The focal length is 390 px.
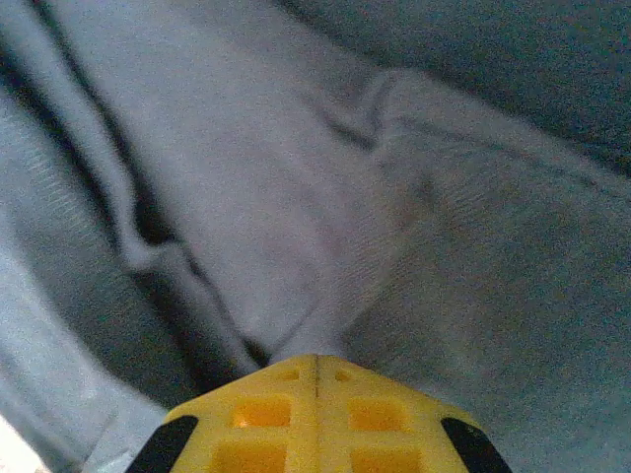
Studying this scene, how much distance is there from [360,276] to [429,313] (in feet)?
0.064

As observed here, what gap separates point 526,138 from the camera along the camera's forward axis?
0.067 meters

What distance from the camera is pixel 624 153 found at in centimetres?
6.2

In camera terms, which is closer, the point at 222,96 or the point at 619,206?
the point at 619,206

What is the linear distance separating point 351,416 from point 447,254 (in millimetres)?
40

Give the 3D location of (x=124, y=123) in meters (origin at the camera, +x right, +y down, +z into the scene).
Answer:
(-0.054, -0.032, 0.109)

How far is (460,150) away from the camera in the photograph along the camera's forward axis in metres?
0.074

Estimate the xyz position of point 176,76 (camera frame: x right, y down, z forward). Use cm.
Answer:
(-3.3, -3.9, 9.3)

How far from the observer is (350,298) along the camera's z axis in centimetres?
10.3

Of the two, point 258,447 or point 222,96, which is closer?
point 258,447

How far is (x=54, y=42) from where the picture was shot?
0.108 meters

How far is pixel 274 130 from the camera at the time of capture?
0.291 feet

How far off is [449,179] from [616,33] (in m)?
0.033

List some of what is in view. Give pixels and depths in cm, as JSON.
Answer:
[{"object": "t-shirt", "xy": [297, 197], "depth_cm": 9.5}]

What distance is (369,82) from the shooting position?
7.5 cm

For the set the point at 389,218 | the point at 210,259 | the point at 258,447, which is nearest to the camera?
the point at 258,447

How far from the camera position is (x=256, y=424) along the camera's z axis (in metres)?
0.074
